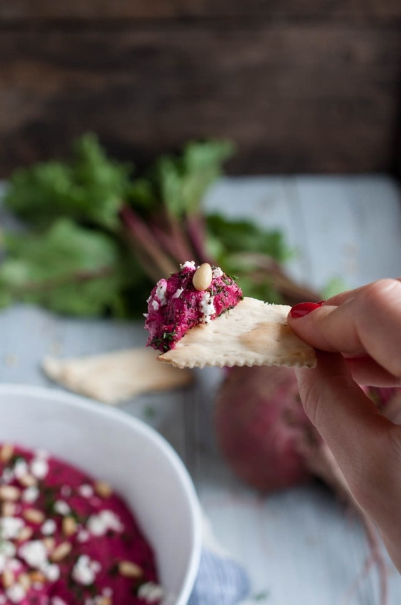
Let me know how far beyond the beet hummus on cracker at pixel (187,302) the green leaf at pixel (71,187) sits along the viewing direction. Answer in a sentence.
Taking the beet hummus on cracker at pixel (187,302) as the reference, the green leaf at pixel (71,187) is farther away by 0.324 m.

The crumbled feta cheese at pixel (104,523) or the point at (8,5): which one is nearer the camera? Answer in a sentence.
Between the crumbled feta cheese at pixel (104,523) and the point at (8,5), the lens is nearest to the crumbled feta cheese at pixel (104,523).

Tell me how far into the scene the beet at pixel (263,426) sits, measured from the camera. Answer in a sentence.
The estimated depth of the beet at pixel (263,426) from the camera is 0.564 m.

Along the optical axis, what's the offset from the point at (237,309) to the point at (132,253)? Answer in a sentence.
Depth-wise, the point at (132,253) exceeds the point at (237,309) by 0.289 m.

